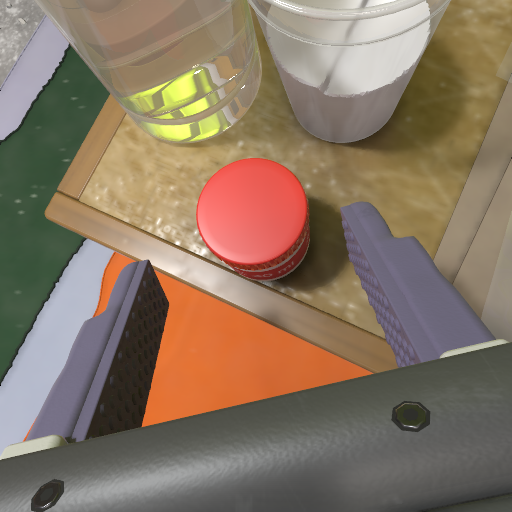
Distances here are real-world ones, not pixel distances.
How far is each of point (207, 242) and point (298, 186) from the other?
45 millimetres

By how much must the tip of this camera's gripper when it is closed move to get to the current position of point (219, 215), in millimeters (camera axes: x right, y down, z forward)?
(-14, -18, 35)

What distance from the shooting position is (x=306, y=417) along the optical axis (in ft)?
0.200

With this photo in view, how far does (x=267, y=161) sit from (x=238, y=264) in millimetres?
46

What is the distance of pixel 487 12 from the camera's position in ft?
0.784

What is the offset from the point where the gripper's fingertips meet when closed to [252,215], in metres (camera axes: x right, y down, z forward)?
(0.000, -0.018, 0.033)

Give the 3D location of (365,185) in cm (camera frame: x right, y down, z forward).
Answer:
(5.6, -3.6, 22.8)

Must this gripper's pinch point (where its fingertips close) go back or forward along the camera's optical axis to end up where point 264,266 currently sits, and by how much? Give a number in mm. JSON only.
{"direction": "forward", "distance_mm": 36}

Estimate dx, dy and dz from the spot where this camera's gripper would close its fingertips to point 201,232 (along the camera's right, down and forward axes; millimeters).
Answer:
(-21, -11, 35)

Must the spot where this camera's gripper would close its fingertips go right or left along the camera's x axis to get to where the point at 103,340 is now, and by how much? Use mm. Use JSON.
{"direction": "left", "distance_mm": 37}

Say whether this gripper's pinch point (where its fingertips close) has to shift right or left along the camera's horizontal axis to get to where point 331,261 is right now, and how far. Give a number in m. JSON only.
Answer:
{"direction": "right", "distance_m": 0.040}

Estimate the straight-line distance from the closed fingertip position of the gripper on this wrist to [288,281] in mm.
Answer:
73

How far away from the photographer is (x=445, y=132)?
0.746 ft

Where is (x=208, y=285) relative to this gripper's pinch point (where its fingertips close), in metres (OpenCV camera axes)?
(-0.023, 0.015, 0.076)

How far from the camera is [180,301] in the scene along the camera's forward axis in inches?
21.62

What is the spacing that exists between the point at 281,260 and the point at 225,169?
0.046 metres

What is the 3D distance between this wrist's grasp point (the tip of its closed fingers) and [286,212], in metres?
0.039

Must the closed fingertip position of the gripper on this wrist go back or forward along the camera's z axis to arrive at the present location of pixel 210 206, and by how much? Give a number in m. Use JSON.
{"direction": "forward", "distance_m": 0.037}

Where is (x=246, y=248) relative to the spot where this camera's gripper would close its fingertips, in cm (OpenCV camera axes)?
(-0.2, -0.4, 3.0)

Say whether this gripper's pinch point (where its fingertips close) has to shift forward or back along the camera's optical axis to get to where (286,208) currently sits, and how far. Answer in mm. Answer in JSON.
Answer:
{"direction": "forward", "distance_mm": 31}
